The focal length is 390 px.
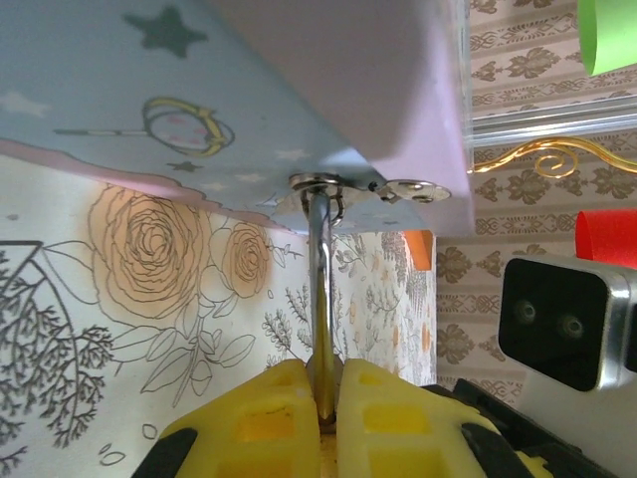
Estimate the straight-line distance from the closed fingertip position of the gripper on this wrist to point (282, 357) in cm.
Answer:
6.8

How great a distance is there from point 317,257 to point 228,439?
34 millimetres

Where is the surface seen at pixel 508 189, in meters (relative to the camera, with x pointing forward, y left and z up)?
(0.712, -0.344, 0.092)

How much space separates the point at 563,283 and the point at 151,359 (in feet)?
0.447

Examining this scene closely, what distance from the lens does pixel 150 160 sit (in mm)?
70

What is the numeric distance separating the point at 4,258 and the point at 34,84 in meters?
0.038

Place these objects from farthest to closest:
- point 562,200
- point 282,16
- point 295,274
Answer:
point 562,200 → point 295,274 → point 282,16

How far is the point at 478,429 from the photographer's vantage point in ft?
0.199

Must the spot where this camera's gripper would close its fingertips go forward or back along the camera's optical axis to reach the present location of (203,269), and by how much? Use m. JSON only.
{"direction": "forward", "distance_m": 0.022}

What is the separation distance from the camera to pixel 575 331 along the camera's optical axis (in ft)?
0.438

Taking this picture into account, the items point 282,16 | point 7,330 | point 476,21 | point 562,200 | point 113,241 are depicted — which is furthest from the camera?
point 562,200

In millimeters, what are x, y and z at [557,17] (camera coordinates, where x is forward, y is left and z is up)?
(509, -313, 295)

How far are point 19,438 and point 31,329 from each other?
0.062 ft

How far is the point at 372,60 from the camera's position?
42 millimetres

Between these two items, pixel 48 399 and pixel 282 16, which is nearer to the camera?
pixel 282 16

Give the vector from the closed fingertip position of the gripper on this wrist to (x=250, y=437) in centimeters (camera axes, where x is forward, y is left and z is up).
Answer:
(-2.1, 1.5, -0.3)

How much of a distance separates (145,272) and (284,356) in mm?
80

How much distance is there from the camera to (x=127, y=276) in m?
0.091

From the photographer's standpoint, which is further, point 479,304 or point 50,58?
point 479,304

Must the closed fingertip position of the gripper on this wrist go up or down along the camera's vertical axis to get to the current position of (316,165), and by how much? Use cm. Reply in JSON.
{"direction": "up", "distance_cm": 4.8}

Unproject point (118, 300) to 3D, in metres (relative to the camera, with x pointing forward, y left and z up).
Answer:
(0.088, 0.046, -0.014)

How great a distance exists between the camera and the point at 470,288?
0.690m

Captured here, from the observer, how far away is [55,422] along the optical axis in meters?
0.074

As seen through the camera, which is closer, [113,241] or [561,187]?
[113,241]

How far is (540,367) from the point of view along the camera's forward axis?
146mm

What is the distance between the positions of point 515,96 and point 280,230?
2.185 feet

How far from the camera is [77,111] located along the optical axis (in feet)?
0.169
